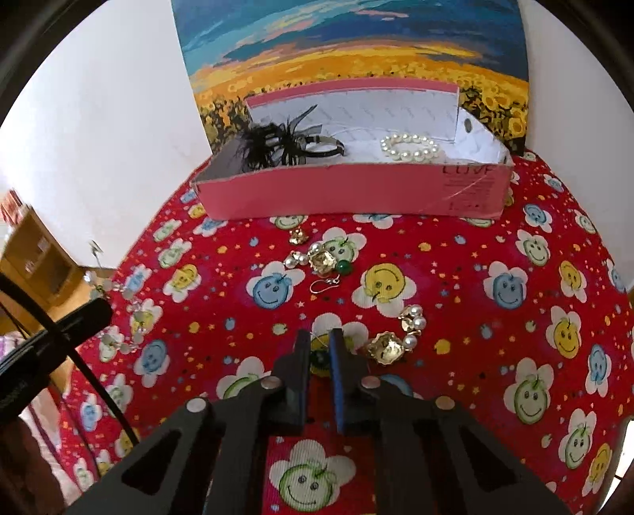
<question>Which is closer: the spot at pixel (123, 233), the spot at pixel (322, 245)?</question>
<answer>It looks like the spot at pixel (322, 245) is nearer.</answer>
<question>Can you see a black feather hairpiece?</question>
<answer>Yes.</answer>
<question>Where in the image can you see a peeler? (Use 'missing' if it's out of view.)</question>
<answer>missing</answer>
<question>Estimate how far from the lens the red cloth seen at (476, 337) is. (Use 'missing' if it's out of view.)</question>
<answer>It's 112 mm away.</answer>
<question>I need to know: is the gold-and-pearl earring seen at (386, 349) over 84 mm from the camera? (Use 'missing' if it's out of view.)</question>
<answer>Yes.</answer>
